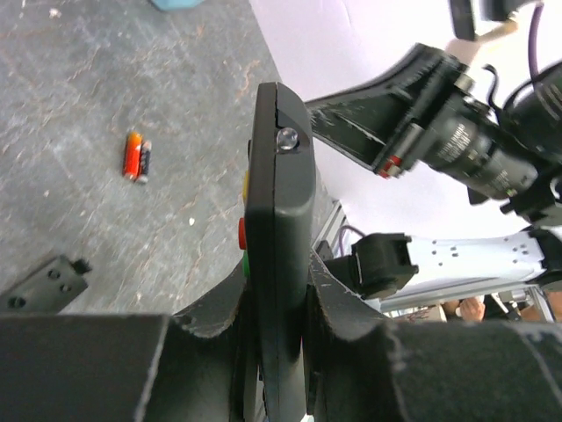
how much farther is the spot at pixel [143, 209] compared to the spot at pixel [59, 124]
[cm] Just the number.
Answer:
4.7
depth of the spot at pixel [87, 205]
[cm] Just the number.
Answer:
24.7
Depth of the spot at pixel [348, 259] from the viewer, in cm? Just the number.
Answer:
52.4
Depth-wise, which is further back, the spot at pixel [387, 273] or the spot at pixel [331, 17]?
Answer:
spot at pixel [331, 17]
